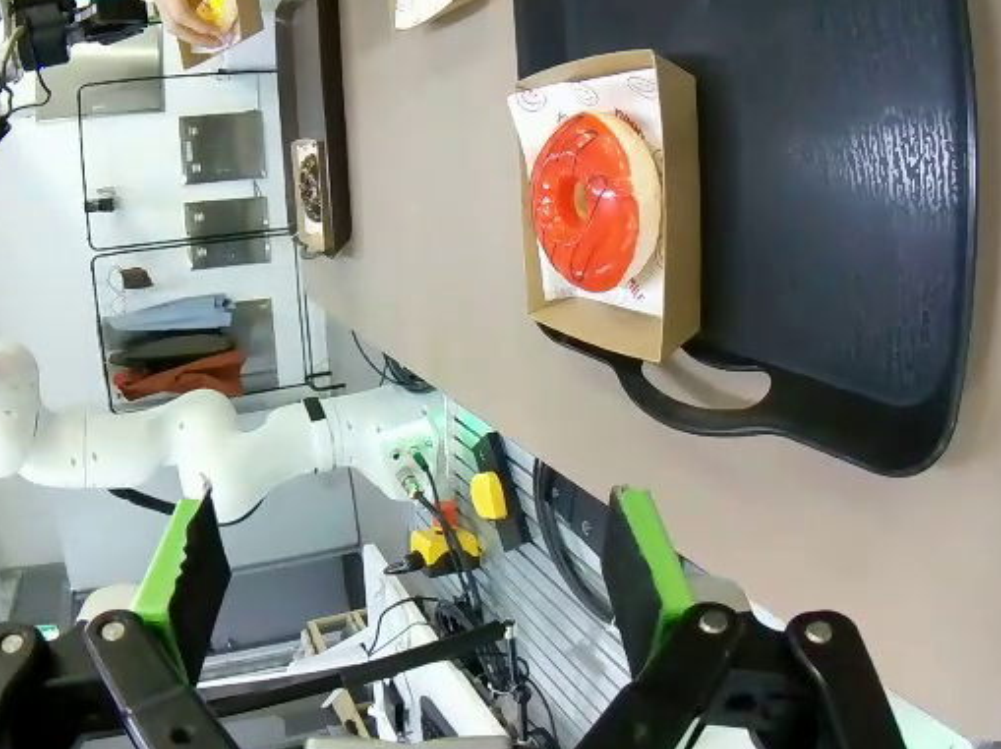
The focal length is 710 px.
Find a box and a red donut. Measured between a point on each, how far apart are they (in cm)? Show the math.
Box: at (628, 333), depth ≈ 35.2 cm
Red donut: at (594, 175), depth ≈ 34.9 cm
Offset in the image plane ≈ 8.2 cm
Depth offset = 35.2 − 34.9 = 0.3 cm
Total distance = √(offset in the image plane² + depth offset²) = √(8.2² + 0.3²) = 8.2 cm
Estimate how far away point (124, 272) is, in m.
3.96
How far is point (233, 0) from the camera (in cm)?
59.1
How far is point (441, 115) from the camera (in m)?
0.59
